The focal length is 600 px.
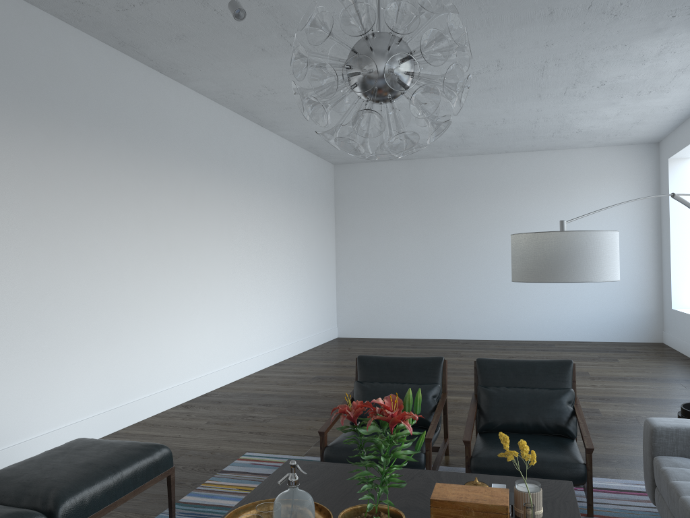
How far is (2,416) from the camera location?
390 centimetres

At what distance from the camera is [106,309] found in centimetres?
491

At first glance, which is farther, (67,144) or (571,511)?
(67,144)

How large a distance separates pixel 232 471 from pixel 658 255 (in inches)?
327

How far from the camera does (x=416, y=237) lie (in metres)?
10.7

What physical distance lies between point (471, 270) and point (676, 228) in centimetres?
321

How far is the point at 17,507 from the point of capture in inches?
94.5

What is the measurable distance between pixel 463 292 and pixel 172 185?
20.1 feet

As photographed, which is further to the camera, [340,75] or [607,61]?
[607,61]

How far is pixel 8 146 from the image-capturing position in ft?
13.1

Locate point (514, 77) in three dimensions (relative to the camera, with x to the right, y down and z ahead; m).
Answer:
(1.73, -1.85, 6.10)

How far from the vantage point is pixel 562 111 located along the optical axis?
24.6 feet

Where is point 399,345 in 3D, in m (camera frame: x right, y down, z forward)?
(0.91, 1.43, 9.87)

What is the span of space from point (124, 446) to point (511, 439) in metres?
2.16

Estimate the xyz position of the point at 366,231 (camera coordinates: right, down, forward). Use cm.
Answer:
(39, -50, 1100)

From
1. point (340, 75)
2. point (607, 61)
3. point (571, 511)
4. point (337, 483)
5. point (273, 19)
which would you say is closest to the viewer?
point (340, 75)

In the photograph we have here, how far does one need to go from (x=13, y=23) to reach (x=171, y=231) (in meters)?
2.31

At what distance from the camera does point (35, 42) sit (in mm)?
4236

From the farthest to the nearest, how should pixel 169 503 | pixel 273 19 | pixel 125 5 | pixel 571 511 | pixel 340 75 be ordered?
pixel 273 19
pixel 125 5
pixel 169 503
pixel 571 511
pixel 340 75

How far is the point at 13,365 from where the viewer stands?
4.00 metres

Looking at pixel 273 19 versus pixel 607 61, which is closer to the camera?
pixel 273 19

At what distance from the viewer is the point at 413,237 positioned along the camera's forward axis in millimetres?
10759

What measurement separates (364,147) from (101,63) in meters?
3.85
